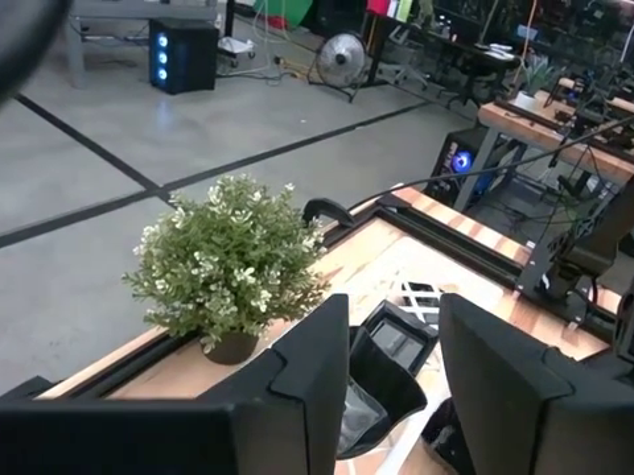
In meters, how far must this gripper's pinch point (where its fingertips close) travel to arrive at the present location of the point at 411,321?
0.301

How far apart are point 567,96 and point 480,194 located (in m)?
0.658

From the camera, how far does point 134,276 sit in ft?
1.420

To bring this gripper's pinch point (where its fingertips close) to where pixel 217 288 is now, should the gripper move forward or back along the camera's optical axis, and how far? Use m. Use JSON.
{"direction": "forward", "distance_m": 0.295}

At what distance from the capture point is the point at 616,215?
57.1 centimetres

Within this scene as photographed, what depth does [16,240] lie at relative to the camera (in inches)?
70.13

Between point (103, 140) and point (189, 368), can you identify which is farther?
point (103, 140)

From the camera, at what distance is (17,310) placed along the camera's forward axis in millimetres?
1507

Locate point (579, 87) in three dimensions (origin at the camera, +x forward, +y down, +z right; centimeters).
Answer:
(197.1, -73.4, 128.2)

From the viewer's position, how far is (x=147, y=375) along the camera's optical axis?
490 millimetres

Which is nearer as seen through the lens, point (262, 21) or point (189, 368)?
point (189, 368)

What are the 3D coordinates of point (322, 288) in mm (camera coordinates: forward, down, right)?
(468, 55, 8)

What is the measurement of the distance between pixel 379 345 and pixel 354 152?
2908mm

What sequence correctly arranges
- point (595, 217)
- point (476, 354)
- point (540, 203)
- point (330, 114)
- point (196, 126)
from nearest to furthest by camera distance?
point (476, 354) < point (595, 217) < point (540, 203) < point (196, 126) < point (330, 114)

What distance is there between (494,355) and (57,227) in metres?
2.136

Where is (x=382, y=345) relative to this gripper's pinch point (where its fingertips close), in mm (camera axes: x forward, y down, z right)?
(272, 76, 39)

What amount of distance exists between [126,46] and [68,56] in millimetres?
585

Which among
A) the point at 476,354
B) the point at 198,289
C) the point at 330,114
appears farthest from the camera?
the point at 330,114

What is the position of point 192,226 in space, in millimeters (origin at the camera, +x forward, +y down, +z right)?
(404, -10, -113)

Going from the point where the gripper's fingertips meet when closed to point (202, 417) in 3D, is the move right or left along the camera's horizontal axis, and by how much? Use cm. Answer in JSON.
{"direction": "left", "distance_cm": 3.0}

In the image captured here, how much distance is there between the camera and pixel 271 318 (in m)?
0.434

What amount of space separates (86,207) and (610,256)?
6.788 feet

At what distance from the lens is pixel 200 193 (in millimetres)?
2334

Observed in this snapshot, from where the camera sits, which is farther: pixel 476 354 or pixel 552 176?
pixel 552 176

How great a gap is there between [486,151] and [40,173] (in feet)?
7.119

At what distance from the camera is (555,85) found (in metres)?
2.009

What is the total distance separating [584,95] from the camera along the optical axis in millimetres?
1907
